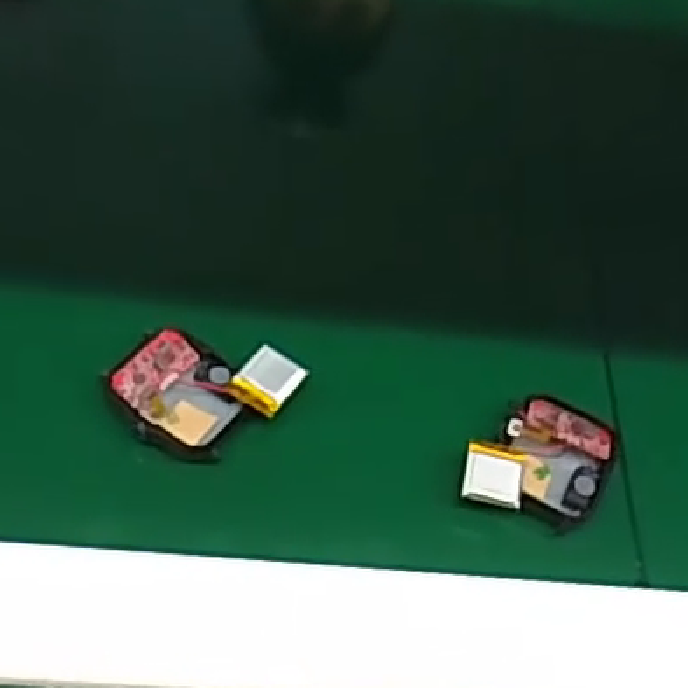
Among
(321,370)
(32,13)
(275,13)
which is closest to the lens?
(321,370)

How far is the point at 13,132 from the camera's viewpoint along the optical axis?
86.2 centimetres

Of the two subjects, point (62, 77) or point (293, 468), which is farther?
point (62, 77)

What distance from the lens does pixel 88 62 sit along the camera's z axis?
34.82 inches

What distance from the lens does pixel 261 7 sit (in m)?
1.15

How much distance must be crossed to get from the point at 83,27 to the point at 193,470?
642 mm

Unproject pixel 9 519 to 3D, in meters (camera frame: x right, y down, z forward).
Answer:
(-0.101, 0.053, 0.319)

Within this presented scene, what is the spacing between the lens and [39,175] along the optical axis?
0.89 meters

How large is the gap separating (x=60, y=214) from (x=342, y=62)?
0.42 m

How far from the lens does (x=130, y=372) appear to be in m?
0.35

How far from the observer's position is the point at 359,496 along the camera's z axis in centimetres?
34.1

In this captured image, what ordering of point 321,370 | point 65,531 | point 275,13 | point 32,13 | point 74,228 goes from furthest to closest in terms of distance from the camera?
point 275,13
point 74,228
point 32,13
point 321,370
point 65,531

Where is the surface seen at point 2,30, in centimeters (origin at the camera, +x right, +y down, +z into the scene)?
(-27.0, -24.8, 82.7)

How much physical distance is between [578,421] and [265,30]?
902 millimetres

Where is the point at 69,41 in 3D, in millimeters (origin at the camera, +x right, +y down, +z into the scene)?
(-229, -252, 869)

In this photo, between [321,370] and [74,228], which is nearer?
[321,370]

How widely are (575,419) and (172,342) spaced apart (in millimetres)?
141

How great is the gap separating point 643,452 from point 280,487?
0.435ft

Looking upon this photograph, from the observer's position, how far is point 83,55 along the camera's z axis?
88.1 cm

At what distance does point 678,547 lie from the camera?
1.144 ft

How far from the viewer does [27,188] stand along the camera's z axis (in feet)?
2.92

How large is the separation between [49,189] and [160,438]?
2.031ft
